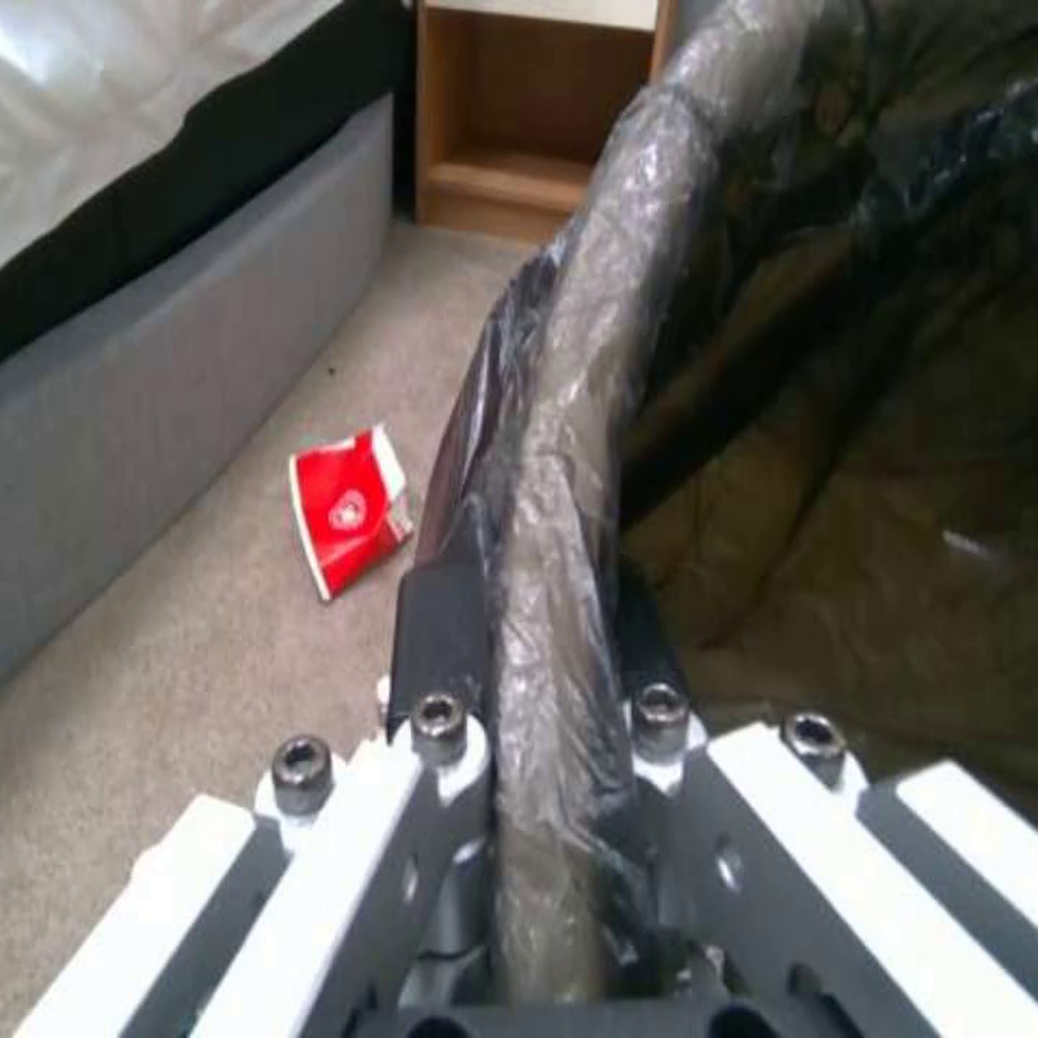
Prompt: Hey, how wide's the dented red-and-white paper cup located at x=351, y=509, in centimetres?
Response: 10.6

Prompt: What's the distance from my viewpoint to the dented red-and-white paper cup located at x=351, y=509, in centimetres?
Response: 68.9

